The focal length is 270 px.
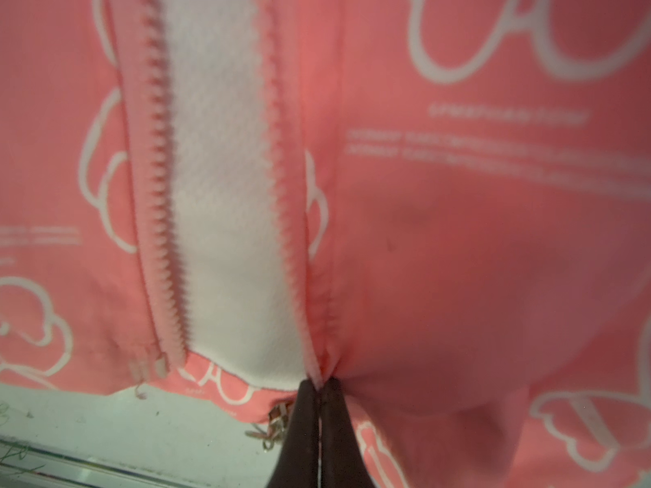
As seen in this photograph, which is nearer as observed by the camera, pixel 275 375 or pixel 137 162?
pixel 137 162

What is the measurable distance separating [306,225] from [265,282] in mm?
22

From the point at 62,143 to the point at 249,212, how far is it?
0.046m

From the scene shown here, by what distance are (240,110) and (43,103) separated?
4.5 centimetres

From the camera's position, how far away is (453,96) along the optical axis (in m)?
0.057

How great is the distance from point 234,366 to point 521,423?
9.7cm

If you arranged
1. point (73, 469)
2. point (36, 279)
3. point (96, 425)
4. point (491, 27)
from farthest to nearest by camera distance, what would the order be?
point (73, 469), point (96, 425), point (36, 279), point (491, 27)

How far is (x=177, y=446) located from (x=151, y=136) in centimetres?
14.7

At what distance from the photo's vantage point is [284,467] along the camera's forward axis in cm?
6.1

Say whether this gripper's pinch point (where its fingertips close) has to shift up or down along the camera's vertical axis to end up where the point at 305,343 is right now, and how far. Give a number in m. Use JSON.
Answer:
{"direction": "up", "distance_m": 0.019}

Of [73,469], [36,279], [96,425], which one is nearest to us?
[36,279]

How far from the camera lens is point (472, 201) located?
6.7 centimetres

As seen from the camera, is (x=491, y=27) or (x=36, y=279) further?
(x=36, y=279)

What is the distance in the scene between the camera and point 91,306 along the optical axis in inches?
3.26

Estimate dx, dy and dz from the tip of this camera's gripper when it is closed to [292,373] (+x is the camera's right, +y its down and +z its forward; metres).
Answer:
(-0.010, -0.006, 0.002)

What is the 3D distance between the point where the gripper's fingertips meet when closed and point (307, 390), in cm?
1.1

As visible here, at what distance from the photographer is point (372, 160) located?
6.4 centimetres

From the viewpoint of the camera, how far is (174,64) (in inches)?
2.28

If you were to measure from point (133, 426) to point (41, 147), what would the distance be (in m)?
0.131

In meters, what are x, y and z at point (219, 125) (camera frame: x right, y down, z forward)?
(-0.025, -0.026, 0.063)

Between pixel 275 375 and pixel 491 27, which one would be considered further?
pixel 275 375

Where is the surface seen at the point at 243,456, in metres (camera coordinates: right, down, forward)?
(-0.042, 0.100, 0.138)

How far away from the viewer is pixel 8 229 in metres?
0.070

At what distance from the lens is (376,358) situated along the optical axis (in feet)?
0.289

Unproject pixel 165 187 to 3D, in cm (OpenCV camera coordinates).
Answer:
(-4.1, -1.4, 6.9)

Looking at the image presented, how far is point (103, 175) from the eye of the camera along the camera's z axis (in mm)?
66

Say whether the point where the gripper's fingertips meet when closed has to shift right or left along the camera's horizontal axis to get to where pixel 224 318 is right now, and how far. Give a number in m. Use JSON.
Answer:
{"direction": "left", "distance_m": 0.032}
